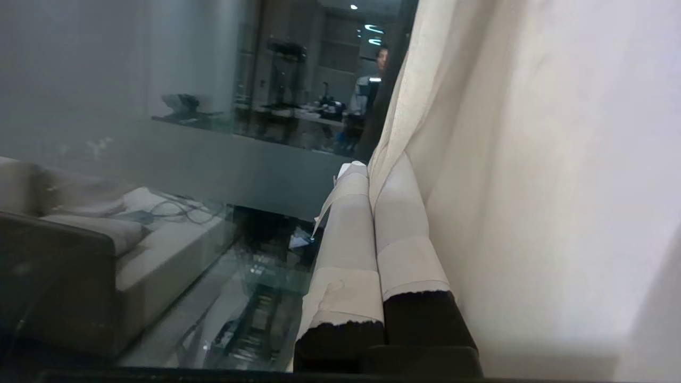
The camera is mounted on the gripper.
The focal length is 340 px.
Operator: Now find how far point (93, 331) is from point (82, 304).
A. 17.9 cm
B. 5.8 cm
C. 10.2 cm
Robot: C. 10.2 cm
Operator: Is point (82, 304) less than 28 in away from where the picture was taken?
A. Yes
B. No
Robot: B. No
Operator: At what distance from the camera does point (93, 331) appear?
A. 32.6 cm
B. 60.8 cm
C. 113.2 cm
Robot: C. 113.2 cm
